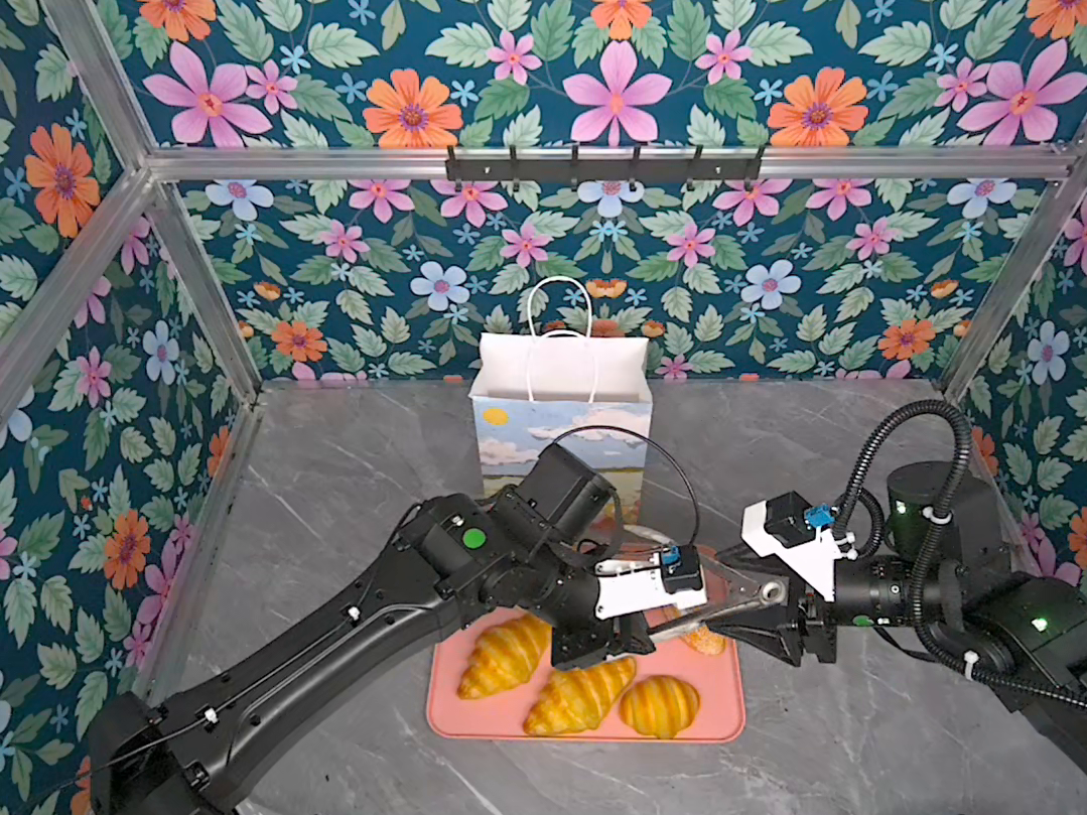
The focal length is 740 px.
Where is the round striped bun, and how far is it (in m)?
(661, 705), 0.845 m
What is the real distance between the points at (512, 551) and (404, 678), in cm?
50.3
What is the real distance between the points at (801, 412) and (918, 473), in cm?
66.2
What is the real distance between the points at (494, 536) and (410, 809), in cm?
48.8
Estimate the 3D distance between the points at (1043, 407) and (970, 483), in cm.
67.0
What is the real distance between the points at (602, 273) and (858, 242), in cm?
37.1
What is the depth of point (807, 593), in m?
0.580
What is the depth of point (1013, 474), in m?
1.123
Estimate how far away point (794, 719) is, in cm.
88.8
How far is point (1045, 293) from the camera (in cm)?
104.7
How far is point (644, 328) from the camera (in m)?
1.183
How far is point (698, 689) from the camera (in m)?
0.898
